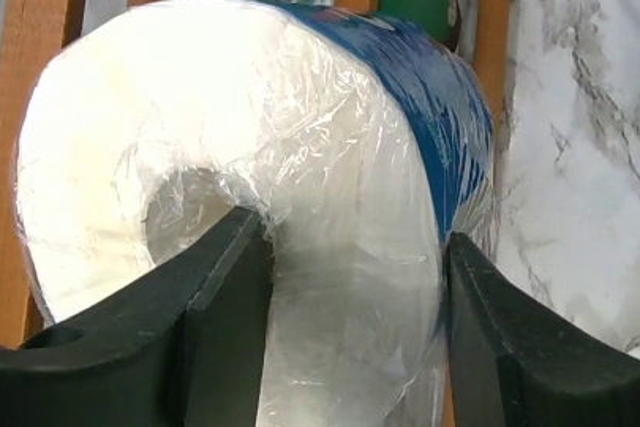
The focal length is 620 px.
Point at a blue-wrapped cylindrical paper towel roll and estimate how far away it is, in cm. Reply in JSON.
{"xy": [327, 119], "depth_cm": 12.5}
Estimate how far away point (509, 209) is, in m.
0.420
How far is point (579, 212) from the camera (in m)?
0.406
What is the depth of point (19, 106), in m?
0.176
